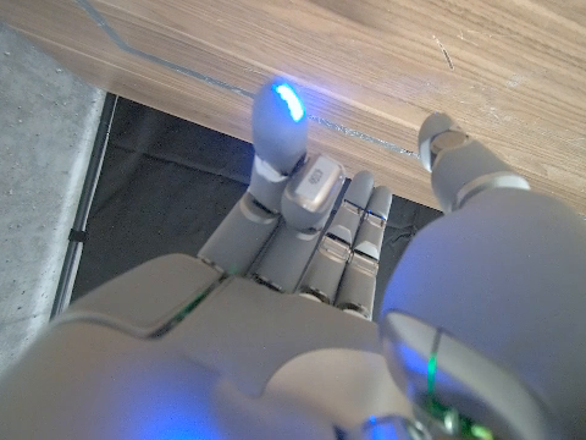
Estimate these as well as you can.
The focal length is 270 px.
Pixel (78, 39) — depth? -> 445 mm.
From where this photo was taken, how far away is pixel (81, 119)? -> 677 mm.
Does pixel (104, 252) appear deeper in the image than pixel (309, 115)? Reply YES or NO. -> YES.
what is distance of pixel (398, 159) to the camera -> 431 mm.
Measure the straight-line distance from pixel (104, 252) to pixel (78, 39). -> 441 mm.
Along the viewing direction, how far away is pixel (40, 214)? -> 650 mm.
